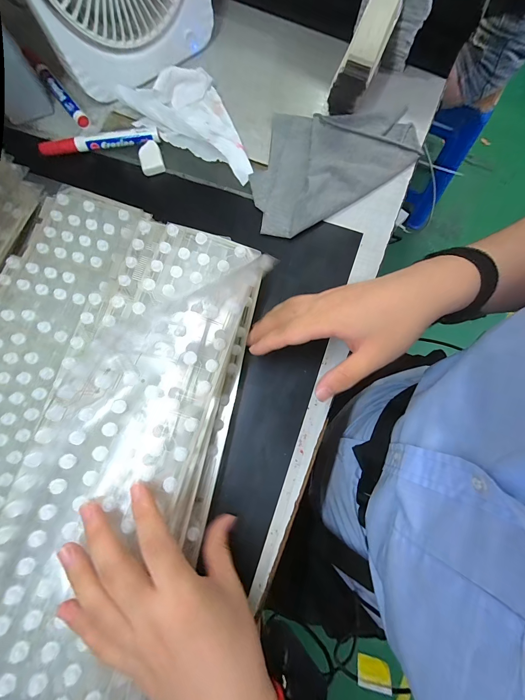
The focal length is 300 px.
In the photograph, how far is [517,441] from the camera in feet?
0.599

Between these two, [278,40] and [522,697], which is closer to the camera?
[522,697]

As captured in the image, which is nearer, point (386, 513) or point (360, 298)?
point (360, 298)

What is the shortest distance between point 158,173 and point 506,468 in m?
0.432

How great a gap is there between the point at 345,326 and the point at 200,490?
195mm

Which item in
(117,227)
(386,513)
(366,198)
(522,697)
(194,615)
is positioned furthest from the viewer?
(366,198)

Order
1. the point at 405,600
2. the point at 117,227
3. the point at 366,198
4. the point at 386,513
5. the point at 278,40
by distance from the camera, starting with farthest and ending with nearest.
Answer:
the point at 278,40 > the point at 366,198 > the point at 117,227 > the point at 386,513 > the point at 405,600

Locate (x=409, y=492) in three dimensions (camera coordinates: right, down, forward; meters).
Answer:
(0.119, 0.116, 0.242)

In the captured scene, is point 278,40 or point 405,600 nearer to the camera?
point 405,600

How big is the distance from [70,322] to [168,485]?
0.592ft

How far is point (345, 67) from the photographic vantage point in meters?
0.323

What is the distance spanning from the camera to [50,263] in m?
0.301

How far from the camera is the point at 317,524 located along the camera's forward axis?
457 mm

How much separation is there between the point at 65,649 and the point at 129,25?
0.589 metres

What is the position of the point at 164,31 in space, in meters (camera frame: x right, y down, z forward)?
(-0.118, -0.383, 0.357)

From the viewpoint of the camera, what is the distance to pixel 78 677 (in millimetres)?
201

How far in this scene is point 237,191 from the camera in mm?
356

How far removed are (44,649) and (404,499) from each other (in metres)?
0.282

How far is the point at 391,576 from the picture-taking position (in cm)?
23.3

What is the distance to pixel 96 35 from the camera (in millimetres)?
325

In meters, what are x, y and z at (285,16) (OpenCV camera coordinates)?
(0.032, -0.459, 0.409)

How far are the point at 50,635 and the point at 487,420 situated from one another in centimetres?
34.0

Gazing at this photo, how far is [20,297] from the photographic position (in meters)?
0.290
